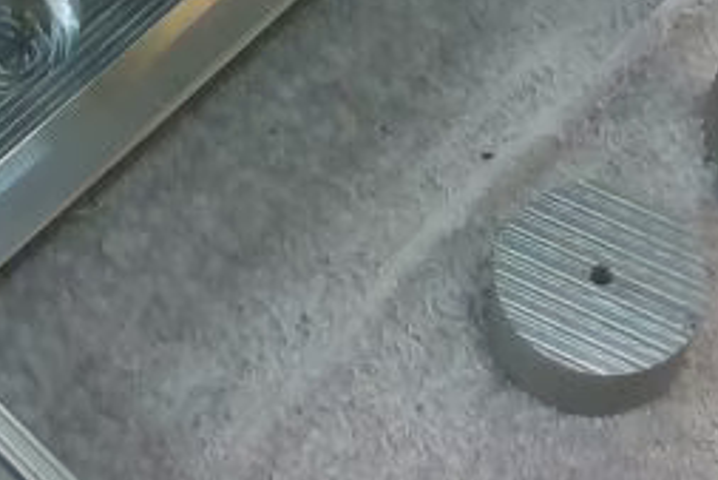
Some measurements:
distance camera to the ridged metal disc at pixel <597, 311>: 15.6 inches
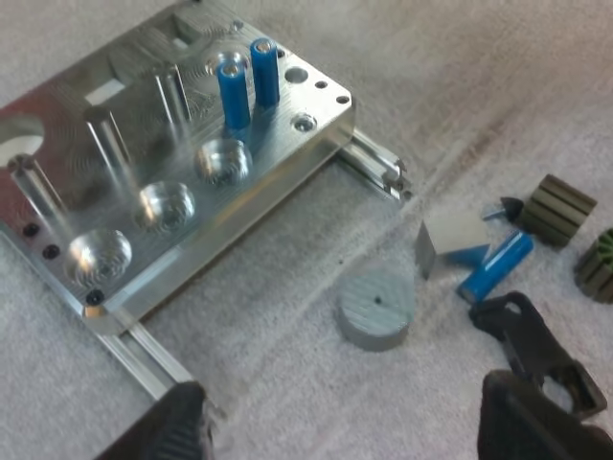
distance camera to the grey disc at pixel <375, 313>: 15.0 inches
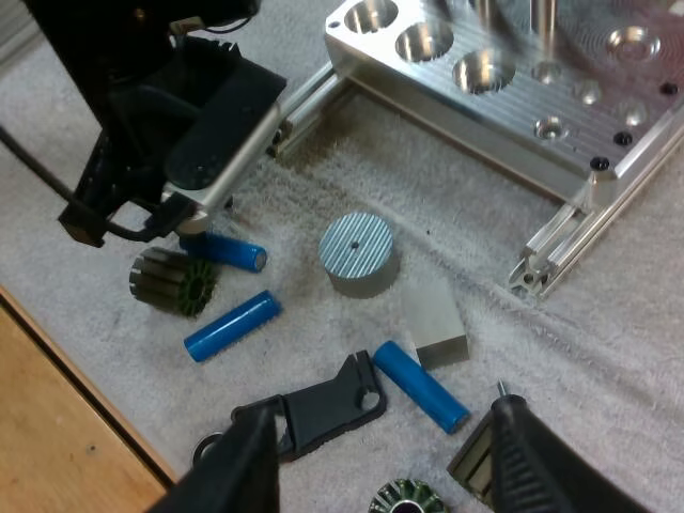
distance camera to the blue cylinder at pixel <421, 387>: 14.9 inches
